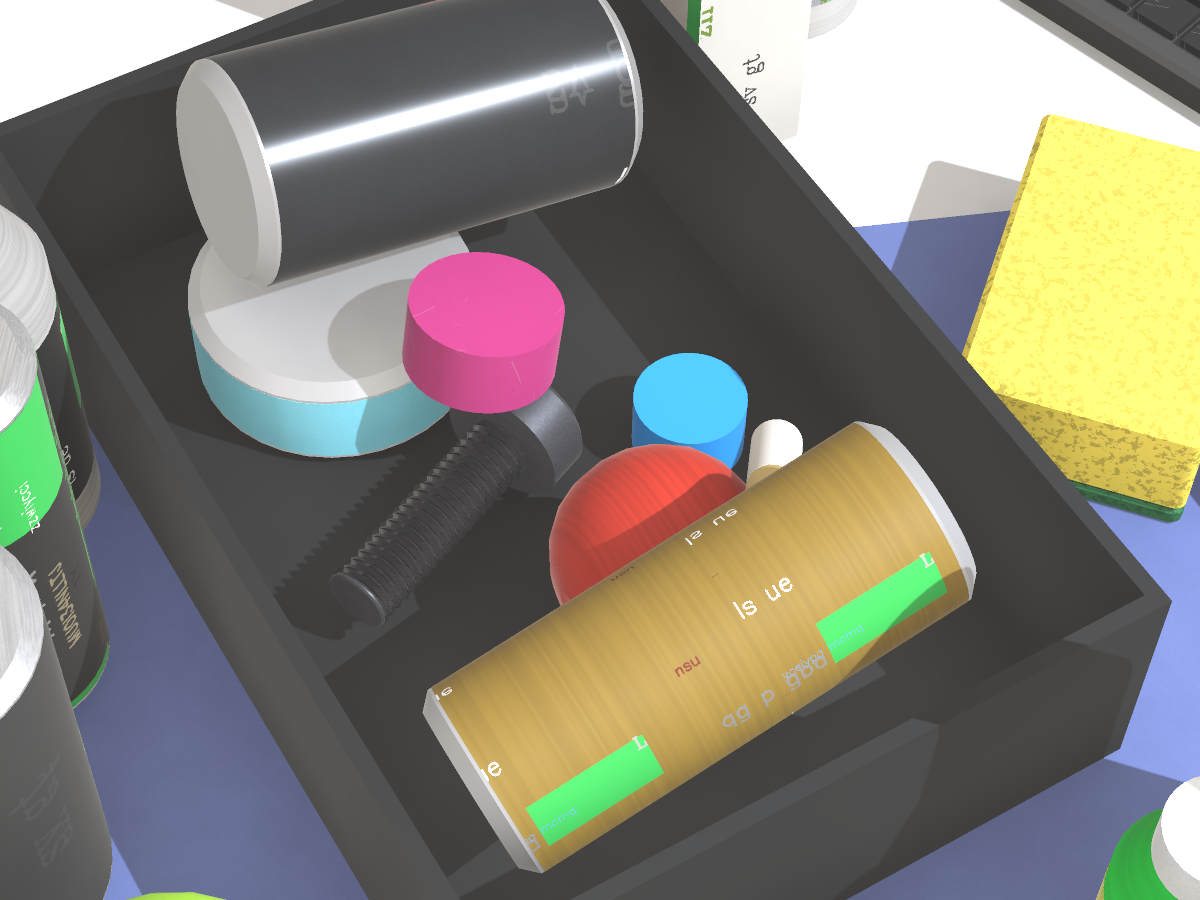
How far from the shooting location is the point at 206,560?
0.687m

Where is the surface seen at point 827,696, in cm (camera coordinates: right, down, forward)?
(6.3, 6.8, 71.8)

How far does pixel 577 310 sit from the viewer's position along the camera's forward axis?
0.798 metres

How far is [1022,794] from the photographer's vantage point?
2.289ft

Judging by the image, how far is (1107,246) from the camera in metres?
0.768

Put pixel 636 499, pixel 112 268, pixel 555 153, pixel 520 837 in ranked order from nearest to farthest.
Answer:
pixel 520 837
pixel 636 499
pixel 555 153
pixel 112 268

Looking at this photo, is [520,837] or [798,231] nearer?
[520,837]

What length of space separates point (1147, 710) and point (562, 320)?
0.196 meters

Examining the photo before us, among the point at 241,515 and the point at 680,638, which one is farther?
the point at 241,515

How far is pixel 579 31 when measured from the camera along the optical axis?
739mm

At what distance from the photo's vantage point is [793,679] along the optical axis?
623mm

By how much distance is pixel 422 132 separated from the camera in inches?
28.21

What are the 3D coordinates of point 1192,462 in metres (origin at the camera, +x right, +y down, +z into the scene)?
(0.168, 0.004, 0.733)

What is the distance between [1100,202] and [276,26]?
25.2 cm

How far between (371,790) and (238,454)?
17.5 centimetres

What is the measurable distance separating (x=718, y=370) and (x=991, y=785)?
0.153m

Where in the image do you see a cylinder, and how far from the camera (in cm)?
(691, 406), 75.2 cm

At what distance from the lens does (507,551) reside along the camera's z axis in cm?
74.5
